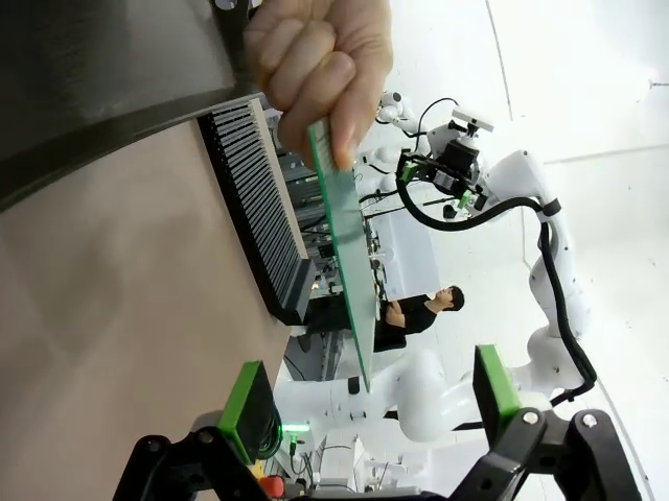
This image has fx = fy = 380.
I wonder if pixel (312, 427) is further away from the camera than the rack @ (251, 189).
Yes
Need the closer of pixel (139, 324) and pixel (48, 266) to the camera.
Pixel (48, 266)
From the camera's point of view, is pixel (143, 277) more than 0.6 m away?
No
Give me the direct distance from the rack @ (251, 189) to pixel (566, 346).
0.66 m
